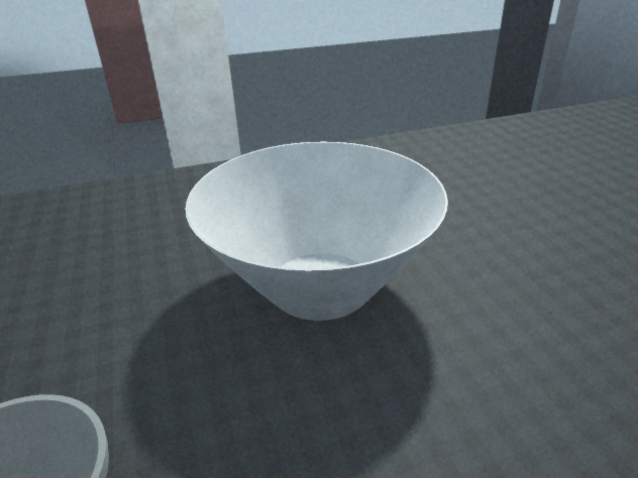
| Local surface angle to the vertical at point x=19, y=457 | 39 degrees |
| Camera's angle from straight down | 56 degrees |
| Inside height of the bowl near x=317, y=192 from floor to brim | 0.077 m |
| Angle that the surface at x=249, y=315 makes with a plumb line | 90 degrees |
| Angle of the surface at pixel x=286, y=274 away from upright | 25 degrees |
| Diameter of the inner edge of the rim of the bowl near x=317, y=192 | 0.167 m |
